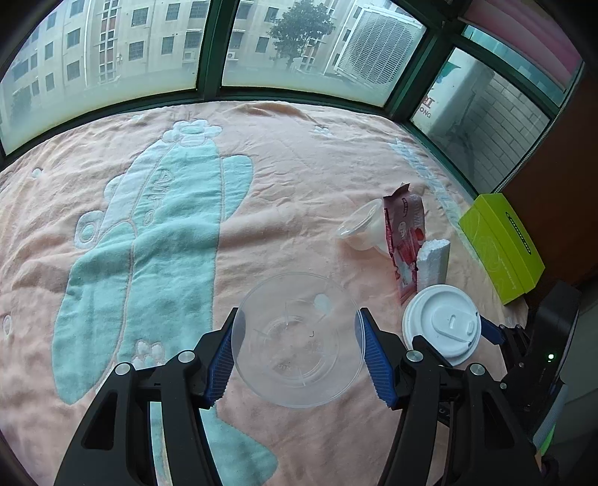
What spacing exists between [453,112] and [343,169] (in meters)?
0.854

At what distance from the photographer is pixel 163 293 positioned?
0.180m

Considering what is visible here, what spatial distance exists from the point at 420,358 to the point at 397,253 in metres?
0.188

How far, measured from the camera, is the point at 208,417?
0.452 ft

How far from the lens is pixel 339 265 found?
0.253m

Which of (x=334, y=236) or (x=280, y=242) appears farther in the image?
(x=334, y=236)

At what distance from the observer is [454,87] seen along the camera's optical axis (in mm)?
598

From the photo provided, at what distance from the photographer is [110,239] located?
187 millimetres

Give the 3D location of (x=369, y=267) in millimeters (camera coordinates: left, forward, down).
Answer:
(-85, 264, 16)

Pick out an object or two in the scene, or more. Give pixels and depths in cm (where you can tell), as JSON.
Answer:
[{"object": "pink blanket", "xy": [280, 157], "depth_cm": 33.3}, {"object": "clear plastic cup", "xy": [299, 340]}]

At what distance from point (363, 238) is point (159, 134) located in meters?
0.360

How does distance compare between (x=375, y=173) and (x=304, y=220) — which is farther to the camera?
(x=375, y=173)

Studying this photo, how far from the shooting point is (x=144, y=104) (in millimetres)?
328

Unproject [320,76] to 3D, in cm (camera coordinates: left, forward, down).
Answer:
(-6.0, 49.3, -48.8)

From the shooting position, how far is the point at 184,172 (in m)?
0.265

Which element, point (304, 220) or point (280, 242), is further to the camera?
point (304, 220)

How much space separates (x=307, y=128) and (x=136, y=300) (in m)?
0.417

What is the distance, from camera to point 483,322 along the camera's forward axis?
0.611 feet
